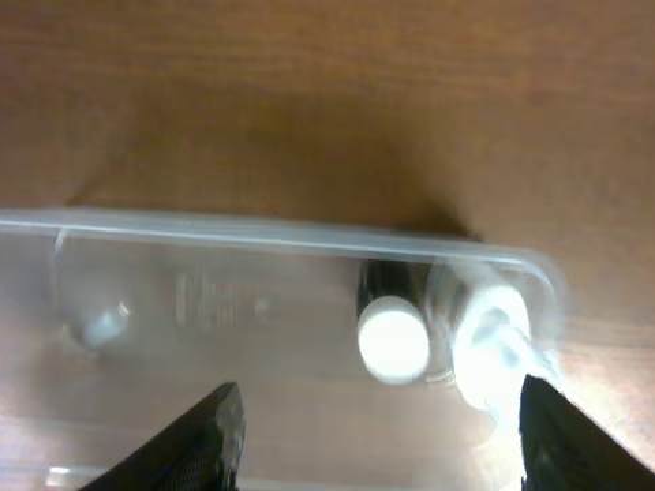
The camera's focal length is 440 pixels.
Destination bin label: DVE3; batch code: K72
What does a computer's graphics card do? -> It processes and renders the images that are shown on the screen.
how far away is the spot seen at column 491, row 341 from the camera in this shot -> Roughly 7.2 inches
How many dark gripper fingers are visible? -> Two gripper fingers
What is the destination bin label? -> The destination bin label is DVE3.
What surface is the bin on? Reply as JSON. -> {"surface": "brown wood-grain surface"}
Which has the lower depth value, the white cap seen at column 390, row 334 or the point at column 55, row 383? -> The white cap seen at column 390, row 334
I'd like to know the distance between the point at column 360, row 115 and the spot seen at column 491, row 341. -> Roughly 6.5 inches
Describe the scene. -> A clear plastic bin sits on a brown wood-grain surface, seen from above in a blurry view. Near its right end are a dark item with a round white top and a bright, shiny white item beside it. Two dark gripper fingers reach in from the bottom edge.
